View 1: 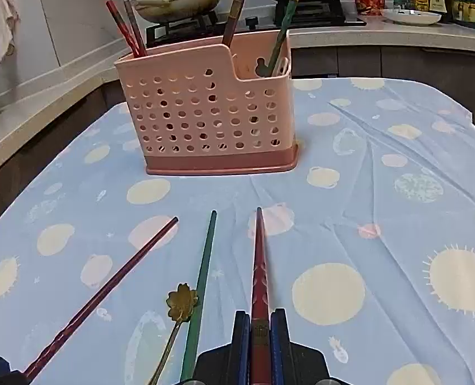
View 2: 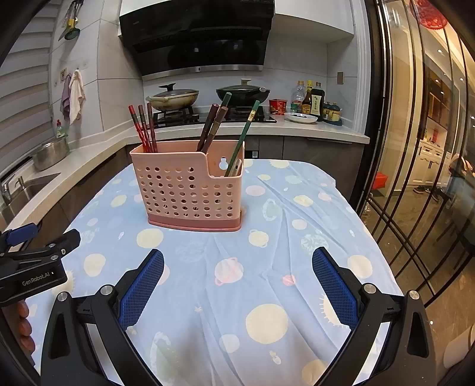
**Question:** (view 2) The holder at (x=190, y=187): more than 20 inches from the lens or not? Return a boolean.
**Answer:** false

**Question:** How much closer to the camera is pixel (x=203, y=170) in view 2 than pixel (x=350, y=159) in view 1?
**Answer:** 4 inches

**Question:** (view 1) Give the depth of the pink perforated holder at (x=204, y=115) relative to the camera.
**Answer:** 14 inches

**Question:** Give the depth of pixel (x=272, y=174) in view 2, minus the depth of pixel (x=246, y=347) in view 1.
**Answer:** 16 inches

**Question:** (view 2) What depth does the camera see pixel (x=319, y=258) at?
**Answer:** 4 inches

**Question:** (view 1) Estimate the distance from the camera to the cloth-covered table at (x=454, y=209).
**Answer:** 11 inches

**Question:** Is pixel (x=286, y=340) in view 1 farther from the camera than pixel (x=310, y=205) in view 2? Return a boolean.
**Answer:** false

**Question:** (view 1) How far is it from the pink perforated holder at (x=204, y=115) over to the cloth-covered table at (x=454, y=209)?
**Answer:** 10 inches

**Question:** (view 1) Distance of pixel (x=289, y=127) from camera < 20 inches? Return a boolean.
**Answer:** true

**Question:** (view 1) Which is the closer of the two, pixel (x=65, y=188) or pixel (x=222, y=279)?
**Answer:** pixel (x=222, y=279)

